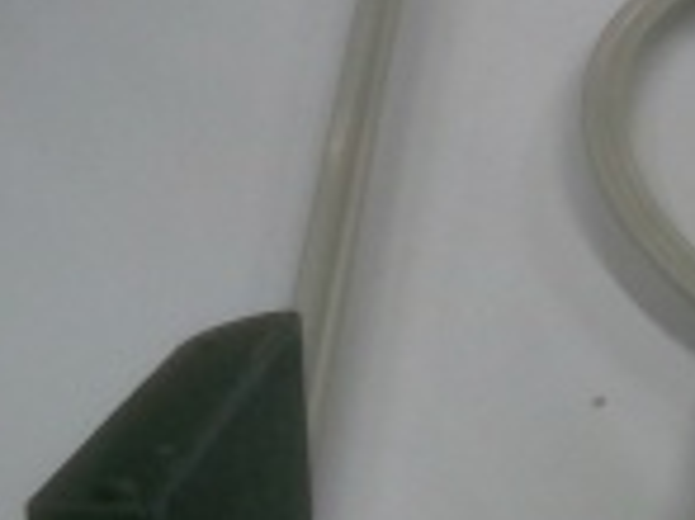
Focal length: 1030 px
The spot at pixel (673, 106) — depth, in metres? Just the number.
0.236

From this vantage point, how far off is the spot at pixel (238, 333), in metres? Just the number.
0.099

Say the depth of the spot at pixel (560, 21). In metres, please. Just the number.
0.260

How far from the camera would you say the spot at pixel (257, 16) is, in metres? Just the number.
0.276

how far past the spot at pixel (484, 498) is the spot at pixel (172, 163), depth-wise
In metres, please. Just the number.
0.063

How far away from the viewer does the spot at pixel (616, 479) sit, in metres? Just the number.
0.184

